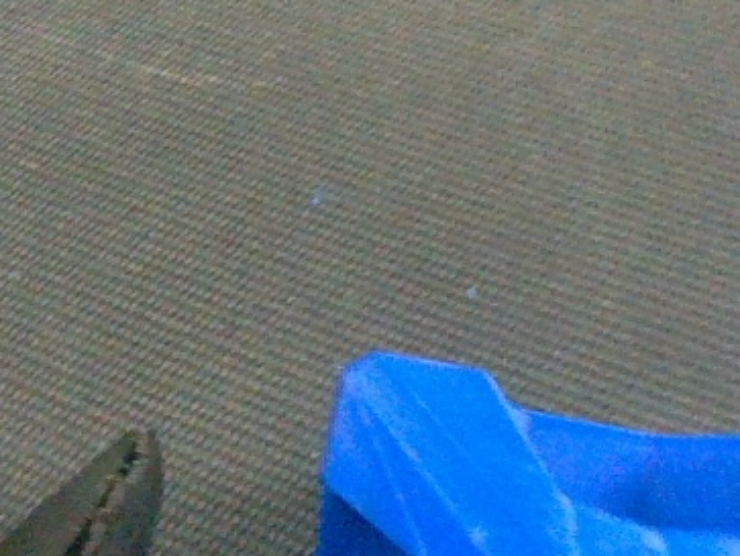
farther item, point <147, 127> vs point <734, 400>: point <147, 127>
measured distance point <17, 404> to point <210, 475> (mm): 37
range point <147, 127> to point <486, 135> (mm): 67
sensor-to-point <17, 404> distance (mm): 138
depth of point <210, 475> (mm): 130
spatial distance point <512, 165> to point <231, 56> (mm): 62
sensor-to-point <512, 165> distance (mm): 153
